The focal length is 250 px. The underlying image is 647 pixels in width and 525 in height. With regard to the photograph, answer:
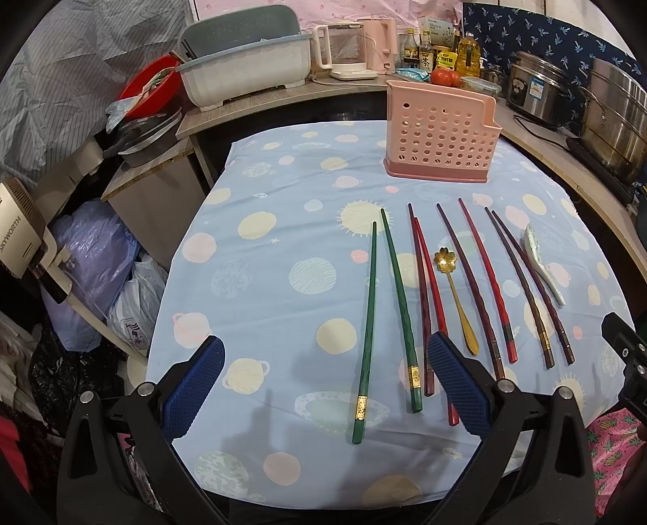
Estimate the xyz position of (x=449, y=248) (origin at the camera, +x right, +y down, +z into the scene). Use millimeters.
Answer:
(148, -16, 268)

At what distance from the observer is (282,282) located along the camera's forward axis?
0.259m

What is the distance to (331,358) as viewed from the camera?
204 millimetres

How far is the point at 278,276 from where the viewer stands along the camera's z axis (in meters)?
0.264

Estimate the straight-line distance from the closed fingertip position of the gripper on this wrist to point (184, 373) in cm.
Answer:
7.6

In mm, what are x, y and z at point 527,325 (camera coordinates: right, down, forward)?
(217, 67, 192)

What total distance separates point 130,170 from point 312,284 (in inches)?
32.42

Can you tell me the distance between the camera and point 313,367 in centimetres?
20.0

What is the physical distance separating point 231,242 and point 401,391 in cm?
25.7

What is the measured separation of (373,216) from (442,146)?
0.539 ft

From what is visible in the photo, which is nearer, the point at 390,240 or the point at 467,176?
the point at 390,240

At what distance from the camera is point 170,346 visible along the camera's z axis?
21.2 centimetres

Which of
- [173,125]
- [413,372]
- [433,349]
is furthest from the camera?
[173,125]

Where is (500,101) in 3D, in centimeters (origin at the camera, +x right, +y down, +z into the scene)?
(73.6, -67.3, 67.4)

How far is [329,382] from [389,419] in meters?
0.060

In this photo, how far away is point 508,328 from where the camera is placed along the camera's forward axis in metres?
0.192

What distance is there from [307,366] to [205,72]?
74.9cm

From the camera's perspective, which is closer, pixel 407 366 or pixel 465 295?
pixel 407 366

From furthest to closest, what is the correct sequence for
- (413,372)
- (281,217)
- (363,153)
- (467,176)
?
(363,153) > (467,176) > (281,217) > (413,372)

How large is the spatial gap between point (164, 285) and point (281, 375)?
0.873m

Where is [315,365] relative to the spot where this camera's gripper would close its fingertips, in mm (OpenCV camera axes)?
(-7, 54, 71)

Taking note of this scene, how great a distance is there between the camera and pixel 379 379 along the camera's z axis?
18.8 centimetres

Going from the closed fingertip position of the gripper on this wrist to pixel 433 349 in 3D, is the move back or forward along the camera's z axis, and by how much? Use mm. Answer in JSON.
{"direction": "back", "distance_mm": 26}

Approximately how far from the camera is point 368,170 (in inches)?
15.17

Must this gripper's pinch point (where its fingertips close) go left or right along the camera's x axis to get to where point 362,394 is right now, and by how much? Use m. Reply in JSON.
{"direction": "right", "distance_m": 0.031}

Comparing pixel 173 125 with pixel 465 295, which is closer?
pixel 465 295

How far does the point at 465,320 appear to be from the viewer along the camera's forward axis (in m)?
0.210
